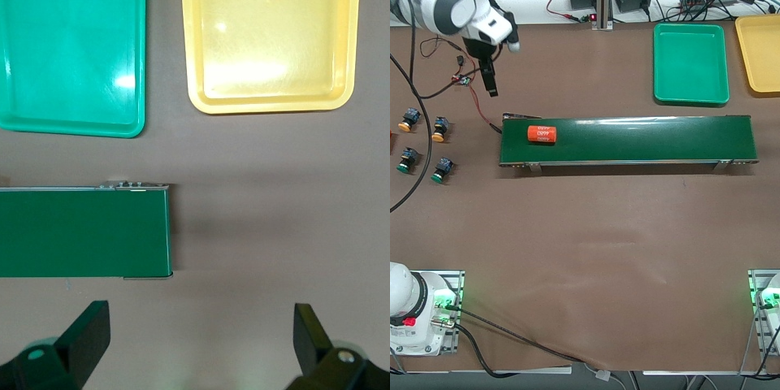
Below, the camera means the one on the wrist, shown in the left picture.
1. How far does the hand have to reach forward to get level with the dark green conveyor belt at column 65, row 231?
Close to 344 millimetres.
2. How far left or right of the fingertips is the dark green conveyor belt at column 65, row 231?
Looks like 246 millimetres to the left.
